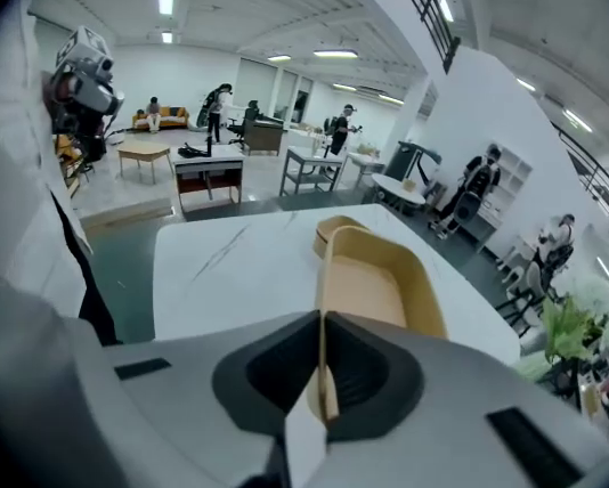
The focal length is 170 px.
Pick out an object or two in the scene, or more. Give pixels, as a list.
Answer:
- tan oblong container (379,277)

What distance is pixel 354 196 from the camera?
2.599 metres

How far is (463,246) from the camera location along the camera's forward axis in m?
2.288

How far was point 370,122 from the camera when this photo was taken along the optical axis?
4.537m

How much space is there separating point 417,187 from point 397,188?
57.87 inches

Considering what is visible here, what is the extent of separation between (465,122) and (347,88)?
413.9cm

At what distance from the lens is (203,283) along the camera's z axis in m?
0.251

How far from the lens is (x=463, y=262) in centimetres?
190.1

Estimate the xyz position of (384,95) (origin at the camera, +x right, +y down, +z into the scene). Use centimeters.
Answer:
(239.1, -461.6, 380.9)

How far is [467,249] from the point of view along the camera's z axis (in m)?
2.264

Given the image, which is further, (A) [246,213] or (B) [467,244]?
(B) [467,244]

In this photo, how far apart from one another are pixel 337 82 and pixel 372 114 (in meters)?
1.675

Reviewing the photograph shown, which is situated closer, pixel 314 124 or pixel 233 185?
pixel 233 185

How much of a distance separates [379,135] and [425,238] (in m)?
4.260

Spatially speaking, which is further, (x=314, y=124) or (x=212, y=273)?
(x=314, y=124)

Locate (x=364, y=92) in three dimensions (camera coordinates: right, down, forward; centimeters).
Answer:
(182.1, -489.0, 410.8)

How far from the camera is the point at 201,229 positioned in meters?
0.323

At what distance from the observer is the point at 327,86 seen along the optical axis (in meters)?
4.590
